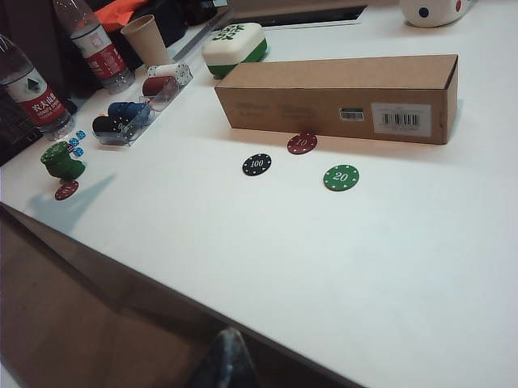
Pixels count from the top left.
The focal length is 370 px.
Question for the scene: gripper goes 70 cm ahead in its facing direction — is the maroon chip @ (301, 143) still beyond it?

No.

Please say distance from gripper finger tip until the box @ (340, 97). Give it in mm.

357 mm.

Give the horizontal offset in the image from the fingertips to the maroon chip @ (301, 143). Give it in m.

0.049 m to the right.

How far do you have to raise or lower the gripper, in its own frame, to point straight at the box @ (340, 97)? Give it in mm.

42 mm down.

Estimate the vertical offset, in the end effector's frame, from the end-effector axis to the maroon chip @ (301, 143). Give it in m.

0.107 m down.

